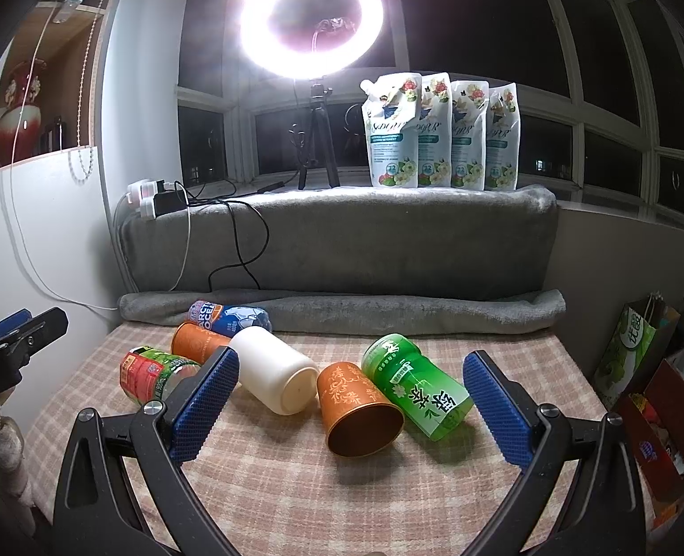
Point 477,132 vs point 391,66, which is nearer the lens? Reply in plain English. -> Point 477,132 is closer to the camera.
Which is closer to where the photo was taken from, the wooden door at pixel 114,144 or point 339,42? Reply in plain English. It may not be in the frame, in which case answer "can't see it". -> can't see it
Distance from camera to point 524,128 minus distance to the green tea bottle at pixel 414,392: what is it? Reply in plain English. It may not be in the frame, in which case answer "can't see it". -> Close to 636 mm.
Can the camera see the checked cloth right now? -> yes
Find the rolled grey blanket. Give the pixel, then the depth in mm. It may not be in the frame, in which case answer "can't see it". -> 347,308, 382 mm
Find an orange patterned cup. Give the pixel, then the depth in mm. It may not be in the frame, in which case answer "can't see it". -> 354,410, 192 mm
